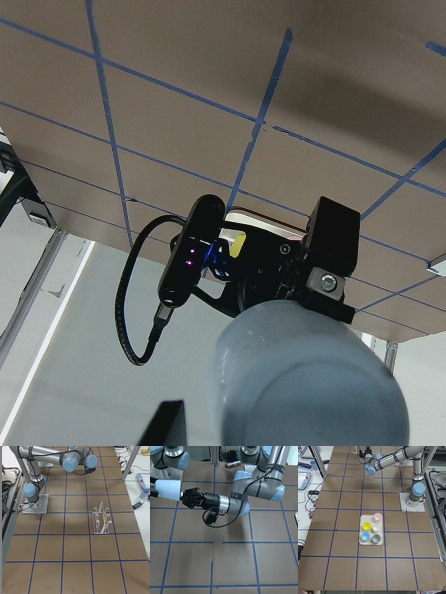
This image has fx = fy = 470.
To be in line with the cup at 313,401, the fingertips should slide 4 millimeters to the left.
